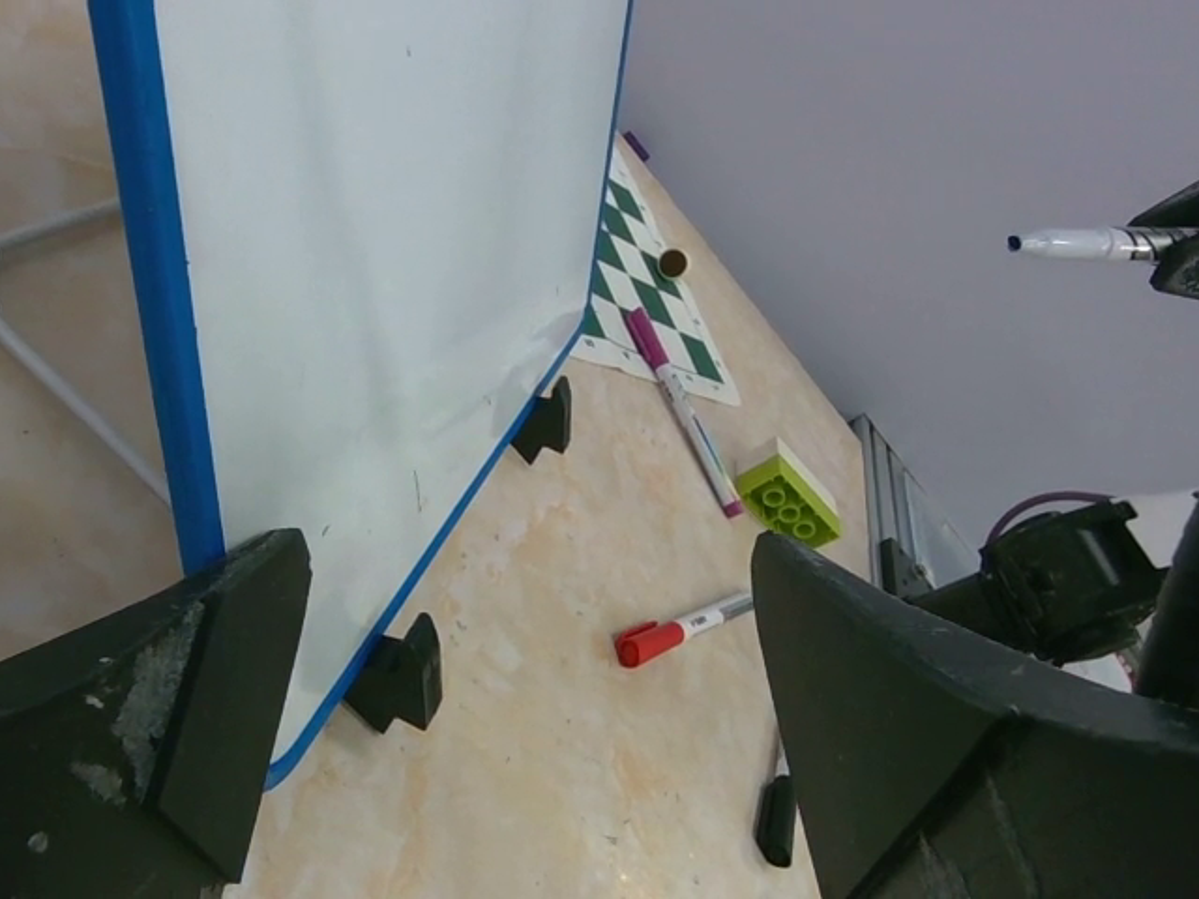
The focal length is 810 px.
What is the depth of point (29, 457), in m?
0.20
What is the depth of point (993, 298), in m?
0.74
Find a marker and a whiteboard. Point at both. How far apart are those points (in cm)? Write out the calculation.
Marker: pixel (639, 323), depth: about 50.0 cm
Whiteboard: pixel (362, 141), depth: about 14.7 cm
Difference across the image: about 10.4 cm
Depth difference = 50.0 - 14.7 = 35.3 cm
Distance = sqrt(difference across the image^2 + depth difference^2) = sqrt(10.4^2 + 35.3^2) = 36.8 cm
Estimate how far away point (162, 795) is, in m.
0.09
